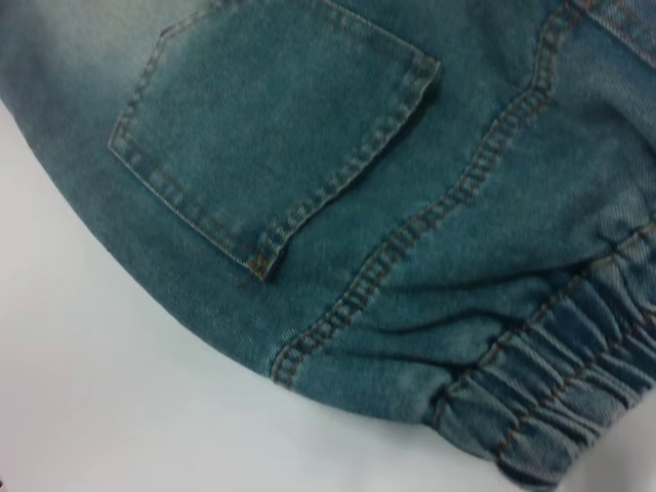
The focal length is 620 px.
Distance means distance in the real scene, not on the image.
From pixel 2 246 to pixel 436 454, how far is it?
22.7 centimetres

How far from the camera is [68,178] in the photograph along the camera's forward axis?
0.309m

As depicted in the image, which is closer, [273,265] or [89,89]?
[273,265]

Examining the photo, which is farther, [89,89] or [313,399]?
[89,89]

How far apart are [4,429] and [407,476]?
0.175 m

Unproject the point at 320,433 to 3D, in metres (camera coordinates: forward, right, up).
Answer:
(0.231, -0.005, -0.069)

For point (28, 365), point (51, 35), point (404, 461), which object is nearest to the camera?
point (404, 461)

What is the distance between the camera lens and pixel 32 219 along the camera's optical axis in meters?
0.305

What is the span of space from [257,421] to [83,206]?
13.9 centimetres

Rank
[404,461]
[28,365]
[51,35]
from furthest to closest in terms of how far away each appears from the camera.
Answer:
[51,35] → [28,365] → [404,461]

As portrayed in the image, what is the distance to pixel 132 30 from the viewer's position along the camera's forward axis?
1.079ft

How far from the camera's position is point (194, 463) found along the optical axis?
240mm

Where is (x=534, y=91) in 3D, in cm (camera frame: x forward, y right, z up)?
(24.8, 7.9, 6.2)

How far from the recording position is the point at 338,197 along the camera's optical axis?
0.859 ft

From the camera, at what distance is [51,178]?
1.021 feet

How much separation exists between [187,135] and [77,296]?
0.089m

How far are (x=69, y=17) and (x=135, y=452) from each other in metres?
0.241

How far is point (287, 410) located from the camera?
237mm

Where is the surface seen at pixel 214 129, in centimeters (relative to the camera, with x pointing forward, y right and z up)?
(29.2, -5.6, 5.5)

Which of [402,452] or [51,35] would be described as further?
[51,35]

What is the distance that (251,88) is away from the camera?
29.4 centimetres

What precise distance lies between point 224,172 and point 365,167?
6.6cm

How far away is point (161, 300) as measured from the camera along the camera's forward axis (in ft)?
0.881
